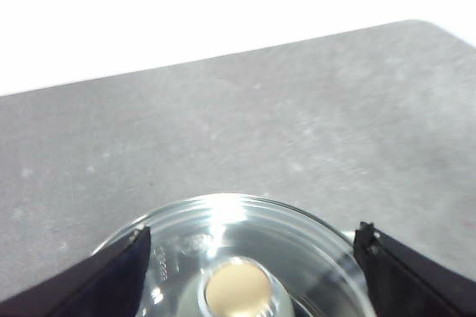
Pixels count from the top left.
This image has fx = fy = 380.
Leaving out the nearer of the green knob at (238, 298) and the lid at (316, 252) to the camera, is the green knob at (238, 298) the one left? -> no
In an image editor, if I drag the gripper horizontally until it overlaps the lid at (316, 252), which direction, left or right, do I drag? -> right
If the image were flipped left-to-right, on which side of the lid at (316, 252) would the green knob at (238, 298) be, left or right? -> right
